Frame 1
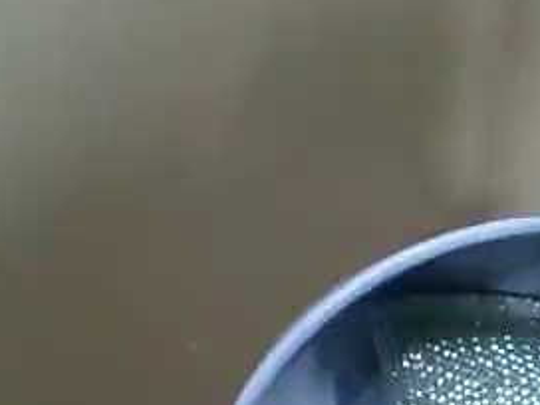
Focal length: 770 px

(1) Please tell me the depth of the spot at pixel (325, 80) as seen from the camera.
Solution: about 18.7 cm
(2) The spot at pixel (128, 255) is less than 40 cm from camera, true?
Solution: yes
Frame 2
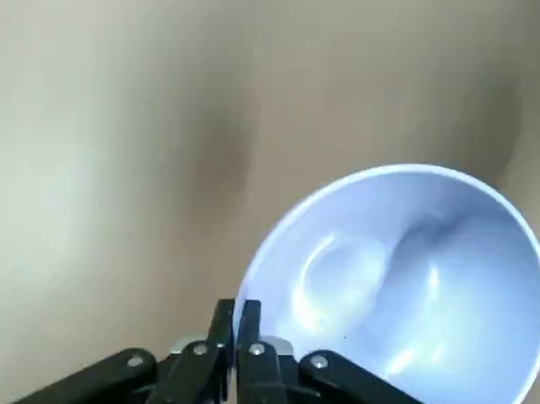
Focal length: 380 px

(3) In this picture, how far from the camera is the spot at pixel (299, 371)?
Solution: about 10.5 cm
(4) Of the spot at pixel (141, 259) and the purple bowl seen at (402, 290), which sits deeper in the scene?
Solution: the spot at pixel (141, 259)
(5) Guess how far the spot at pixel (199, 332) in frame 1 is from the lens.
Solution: about 18.7 cm
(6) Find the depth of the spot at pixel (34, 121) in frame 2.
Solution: about 26.6 cm
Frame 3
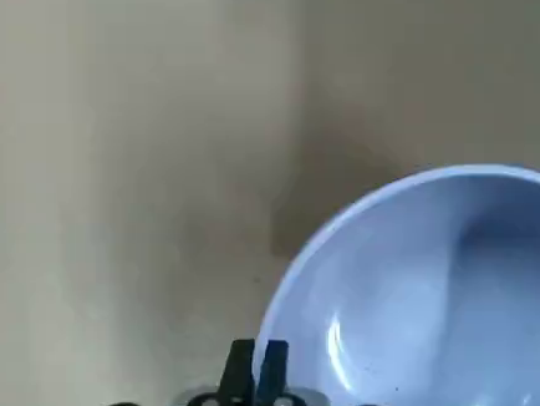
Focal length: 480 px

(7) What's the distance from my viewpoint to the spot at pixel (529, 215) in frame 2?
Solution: about 32.4 cm
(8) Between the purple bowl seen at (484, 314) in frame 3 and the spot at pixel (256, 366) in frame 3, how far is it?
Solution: about 9.5 cm
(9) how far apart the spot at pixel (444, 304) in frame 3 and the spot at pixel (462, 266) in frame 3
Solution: about 1.6 cm
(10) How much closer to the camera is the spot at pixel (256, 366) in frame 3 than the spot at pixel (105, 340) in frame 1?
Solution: 5.6 cm
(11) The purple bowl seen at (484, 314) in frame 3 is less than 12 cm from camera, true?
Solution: no
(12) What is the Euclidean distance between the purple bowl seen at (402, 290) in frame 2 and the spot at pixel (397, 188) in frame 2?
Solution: about 6.2 cm
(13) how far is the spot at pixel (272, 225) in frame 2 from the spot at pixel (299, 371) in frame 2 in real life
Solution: about 19.9 cm
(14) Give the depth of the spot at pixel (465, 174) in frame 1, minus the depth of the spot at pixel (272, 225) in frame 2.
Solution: -10.8 cm
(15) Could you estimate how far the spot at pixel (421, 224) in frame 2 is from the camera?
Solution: about 17.4 cm
